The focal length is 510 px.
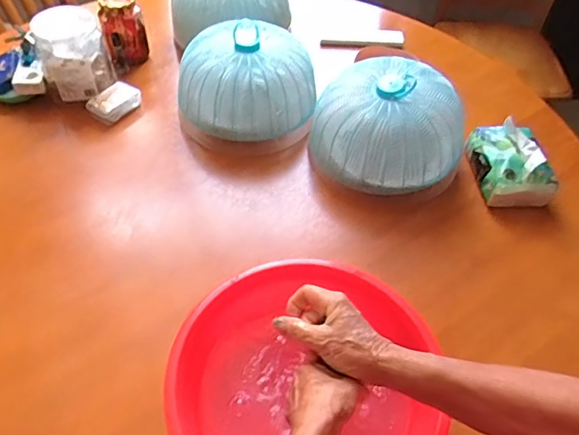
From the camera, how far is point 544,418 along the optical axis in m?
0.381

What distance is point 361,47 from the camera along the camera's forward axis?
3.454ft

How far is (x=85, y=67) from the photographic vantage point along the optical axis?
0.841 meters

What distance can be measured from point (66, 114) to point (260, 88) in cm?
35.6

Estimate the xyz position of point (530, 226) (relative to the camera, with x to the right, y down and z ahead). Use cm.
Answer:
(36.7, 1.3, 76.9)

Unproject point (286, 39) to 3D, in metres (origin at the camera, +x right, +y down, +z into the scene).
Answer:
(-0.005, -0.305, 0.867)

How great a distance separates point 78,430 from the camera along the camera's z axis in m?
0.564

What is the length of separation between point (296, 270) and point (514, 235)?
1.205 feet

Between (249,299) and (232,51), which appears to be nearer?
(249,299)

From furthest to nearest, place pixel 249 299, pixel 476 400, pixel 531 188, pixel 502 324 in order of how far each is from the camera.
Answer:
pixel 531 188
pixel 502 324
pixel 249 299
pixel 476 400

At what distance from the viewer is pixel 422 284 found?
70.8 centimetres

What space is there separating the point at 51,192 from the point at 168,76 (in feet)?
1.189

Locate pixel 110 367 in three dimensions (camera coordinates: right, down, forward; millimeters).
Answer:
(-218, 182, 615)

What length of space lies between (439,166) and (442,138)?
0.145ft

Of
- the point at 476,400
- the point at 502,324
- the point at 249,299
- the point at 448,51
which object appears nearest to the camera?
the point at 476,400

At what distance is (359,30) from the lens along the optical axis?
3.664ft

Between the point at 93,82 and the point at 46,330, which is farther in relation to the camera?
the point at 93,82

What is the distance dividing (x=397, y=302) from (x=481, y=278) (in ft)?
0.674

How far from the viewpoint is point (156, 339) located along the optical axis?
25.49 inches

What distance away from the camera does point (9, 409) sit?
1.857ft

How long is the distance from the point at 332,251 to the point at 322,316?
0.239 meters

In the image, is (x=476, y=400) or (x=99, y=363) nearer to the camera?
(x=476, y=400)

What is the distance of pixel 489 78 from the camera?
967 millimetres
